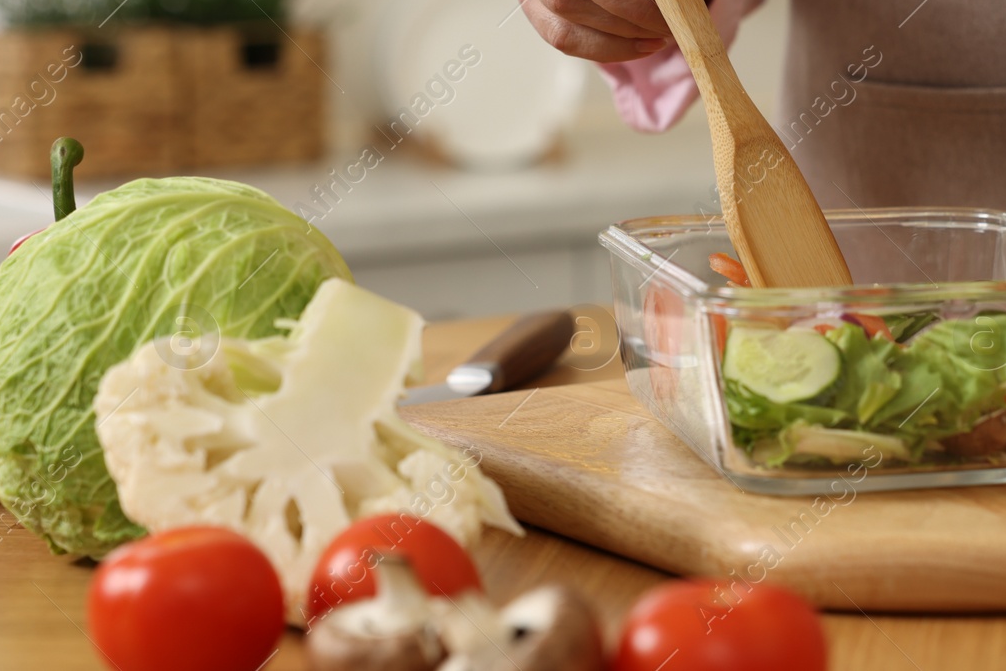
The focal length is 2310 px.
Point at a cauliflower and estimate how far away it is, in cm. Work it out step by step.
Position in the image: (288, 436)
Opposite edges: (99, 427), (496, 484)
Span in pixels = √((496 − 99)² + (484 − 427)²) = 401 px
Real span ≈ 13.9 cm
Distance = focal length × real span ÷ span in pixels = 2310 × 13.9 ÷ 401 = 80.1 cm
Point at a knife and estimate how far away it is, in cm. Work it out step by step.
Position in the image: (504, 359)
Opposite edges: (400, 404), (575, 321)
Span in pixels = √((575 − 400)² + (404 − 321)²) = 194 px
Real span ≈ 9.3 cm
Distance = focal length × real span ÷ span in pixels = 2310 × 9.3 ÷ 194 = 110.7 cm
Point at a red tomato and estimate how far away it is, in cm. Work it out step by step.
Position in the image: (397, 540)
Opposite edges: (311, 577), (464, 550)
Span in pixels = √((464 − 311)² + (577 − 550)²) = 155 px
Real span ≈ 5.1 cm
Distance = focal length × real span ÷ span in pixels = 2310 × 5.1 ÷ 155 = 76.0 cm
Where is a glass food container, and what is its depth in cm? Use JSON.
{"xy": [893, 351], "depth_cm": 84.7}
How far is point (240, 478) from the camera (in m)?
0.790
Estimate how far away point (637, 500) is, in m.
0.864
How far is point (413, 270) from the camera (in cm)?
193.2
